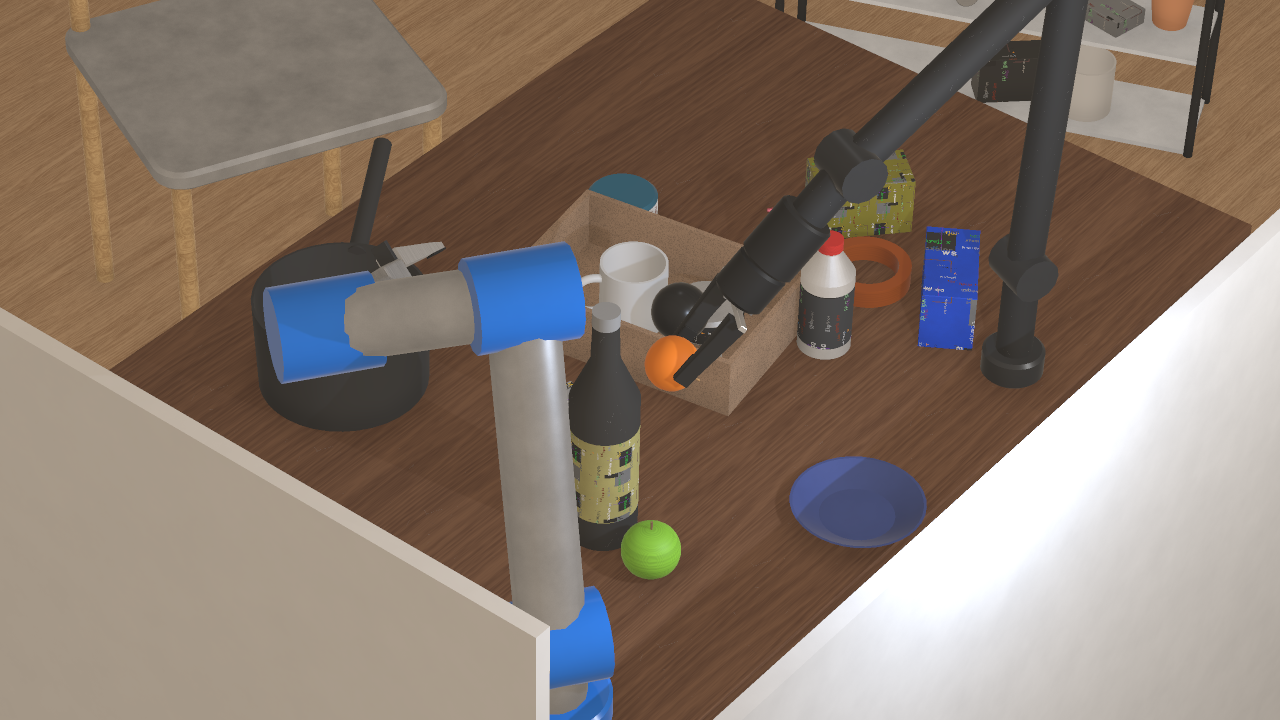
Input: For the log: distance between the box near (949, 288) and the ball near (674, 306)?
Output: 1 ft.
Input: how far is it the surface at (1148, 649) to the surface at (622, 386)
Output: 2 ft.
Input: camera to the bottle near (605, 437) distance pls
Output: 12 ft.
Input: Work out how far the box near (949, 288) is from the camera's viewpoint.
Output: 13 ft.
